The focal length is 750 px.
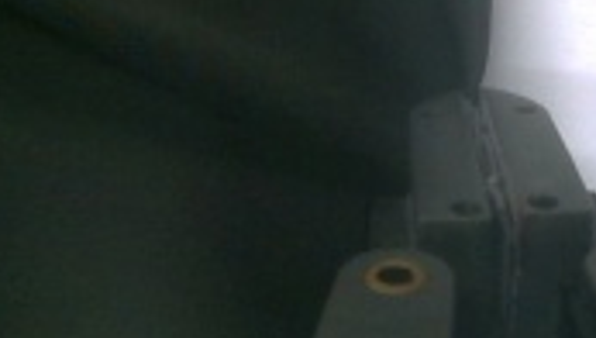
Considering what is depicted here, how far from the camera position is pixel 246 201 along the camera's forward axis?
0.15 meters

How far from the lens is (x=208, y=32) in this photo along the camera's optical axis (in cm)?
15.9

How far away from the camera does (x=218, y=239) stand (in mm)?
144

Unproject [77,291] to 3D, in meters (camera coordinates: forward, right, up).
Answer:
(0.145, -0.039, -0.022)

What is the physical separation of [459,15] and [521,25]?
0.03 m

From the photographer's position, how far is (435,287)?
69 mm

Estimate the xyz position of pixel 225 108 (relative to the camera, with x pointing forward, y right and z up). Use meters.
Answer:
(0.154, -0.014, 0.012)

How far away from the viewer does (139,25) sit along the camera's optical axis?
163 millimetres

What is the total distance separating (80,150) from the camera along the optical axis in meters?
0.16

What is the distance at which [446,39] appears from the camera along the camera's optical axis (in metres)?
0.13

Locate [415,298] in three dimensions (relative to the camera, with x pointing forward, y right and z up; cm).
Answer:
(6.8, 1.1, -1.2)

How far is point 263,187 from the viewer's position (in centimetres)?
14.7

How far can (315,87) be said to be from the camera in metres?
0.14

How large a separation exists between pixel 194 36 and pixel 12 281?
58 mm
